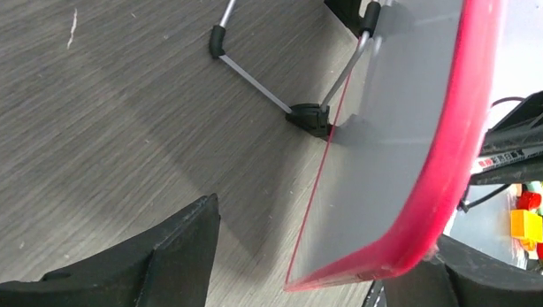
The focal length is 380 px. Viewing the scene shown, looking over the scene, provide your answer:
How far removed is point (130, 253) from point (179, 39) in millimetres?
229

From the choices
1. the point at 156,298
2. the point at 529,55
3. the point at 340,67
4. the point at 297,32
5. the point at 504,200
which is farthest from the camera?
the point at 504,200

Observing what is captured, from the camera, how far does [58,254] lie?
0.222 meters

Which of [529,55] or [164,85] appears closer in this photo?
[164,85]

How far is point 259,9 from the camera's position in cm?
35.2

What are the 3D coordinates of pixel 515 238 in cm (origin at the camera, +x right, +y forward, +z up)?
(61.5, 90.9, -21.4)

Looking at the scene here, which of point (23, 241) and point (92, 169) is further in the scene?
point (92, 169)

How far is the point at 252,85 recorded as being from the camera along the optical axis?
338mm

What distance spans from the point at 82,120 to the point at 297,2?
0.247 m

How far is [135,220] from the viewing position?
0.255m

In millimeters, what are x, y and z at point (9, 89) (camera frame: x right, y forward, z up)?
(-139, 214, 34)

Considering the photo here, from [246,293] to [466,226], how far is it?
526 mm

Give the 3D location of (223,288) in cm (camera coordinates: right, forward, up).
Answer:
(-3.7, 29.7, -10.5)

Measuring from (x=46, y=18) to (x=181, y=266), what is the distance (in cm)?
19.5

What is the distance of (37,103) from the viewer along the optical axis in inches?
8.75

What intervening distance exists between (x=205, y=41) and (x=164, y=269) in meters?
0.244

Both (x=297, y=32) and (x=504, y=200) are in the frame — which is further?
(x=504, y=200)

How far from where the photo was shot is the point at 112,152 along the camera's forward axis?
249 mm

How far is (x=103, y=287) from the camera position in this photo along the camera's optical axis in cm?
6.7

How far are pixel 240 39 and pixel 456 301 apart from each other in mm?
300

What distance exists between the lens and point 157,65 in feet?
0.904

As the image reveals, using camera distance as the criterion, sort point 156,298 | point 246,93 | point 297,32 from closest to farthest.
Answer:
1. point 156,298
2. point 246,93
3. point 297,32

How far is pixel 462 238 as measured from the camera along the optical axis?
0.660 m
